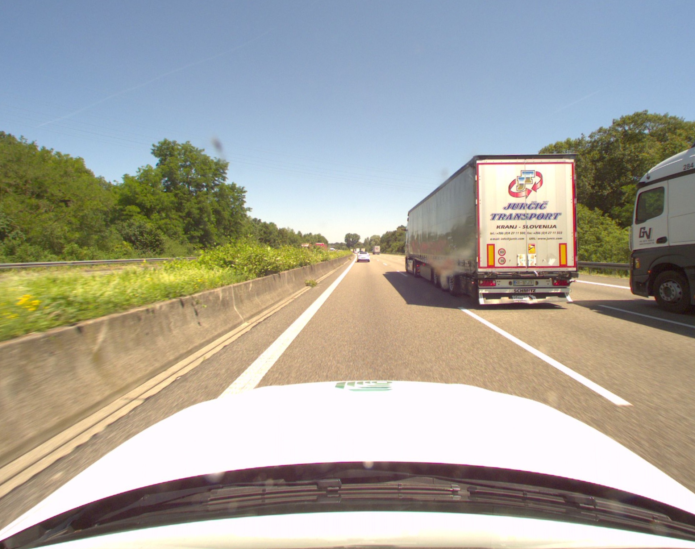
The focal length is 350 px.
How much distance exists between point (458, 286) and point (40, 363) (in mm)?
9732

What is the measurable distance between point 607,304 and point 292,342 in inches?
334

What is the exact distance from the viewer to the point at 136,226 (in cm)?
4403

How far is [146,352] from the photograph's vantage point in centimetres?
458

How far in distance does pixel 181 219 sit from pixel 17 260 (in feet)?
108

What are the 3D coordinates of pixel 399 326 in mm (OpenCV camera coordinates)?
(1063, 1004, 7117)

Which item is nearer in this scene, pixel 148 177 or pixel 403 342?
pixel 403 342

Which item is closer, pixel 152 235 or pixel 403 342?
pixel 403 342

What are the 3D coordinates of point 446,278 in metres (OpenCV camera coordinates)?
(3.56, 0.12, 12.54)

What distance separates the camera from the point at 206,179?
2187 inches

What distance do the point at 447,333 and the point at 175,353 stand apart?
4.40m

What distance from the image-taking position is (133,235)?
144 feet

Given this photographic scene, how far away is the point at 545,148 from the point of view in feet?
24.3

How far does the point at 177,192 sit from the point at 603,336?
5878 centimetres

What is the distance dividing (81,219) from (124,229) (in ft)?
31.5

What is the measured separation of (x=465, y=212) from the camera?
9430 millimetres

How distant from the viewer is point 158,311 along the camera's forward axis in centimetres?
503

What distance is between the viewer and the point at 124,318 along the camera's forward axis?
4337mm

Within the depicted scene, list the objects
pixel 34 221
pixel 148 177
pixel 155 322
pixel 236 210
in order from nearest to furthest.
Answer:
pixel 155 322 → pixel 34 221 → pixel 148 177 → pixel 236 210

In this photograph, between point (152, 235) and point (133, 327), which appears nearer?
point (133, 327)

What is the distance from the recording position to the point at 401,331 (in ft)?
22.0

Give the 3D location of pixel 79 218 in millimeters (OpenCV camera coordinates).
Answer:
(-27994, -5907, 37473)

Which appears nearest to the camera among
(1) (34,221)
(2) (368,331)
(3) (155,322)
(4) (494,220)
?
(3) (155,322)
